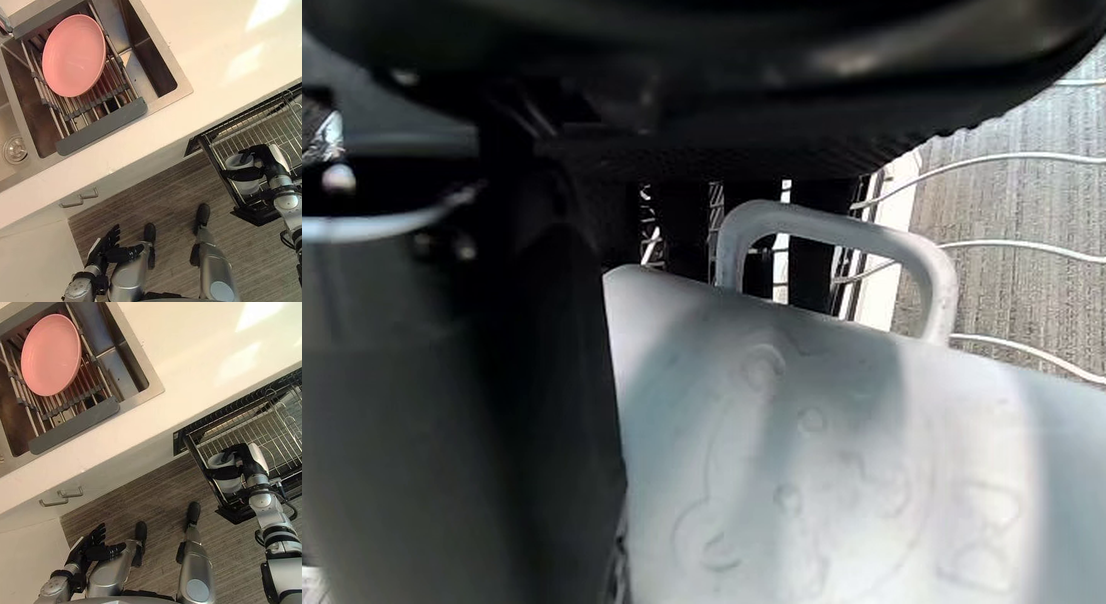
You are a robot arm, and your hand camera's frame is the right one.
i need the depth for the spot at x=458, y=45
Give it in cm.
4.8 cm

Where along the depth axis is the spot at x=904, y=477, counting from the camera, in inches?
2.9 in

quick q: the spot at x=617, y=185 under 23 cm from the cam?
yes

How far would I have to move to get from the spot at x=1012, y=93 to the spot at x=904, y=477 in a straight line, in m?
0.056 m

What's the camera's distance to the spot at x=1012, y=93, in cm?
5.2 cm

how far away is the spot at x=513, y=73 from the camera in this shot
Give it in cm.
5.0 cm

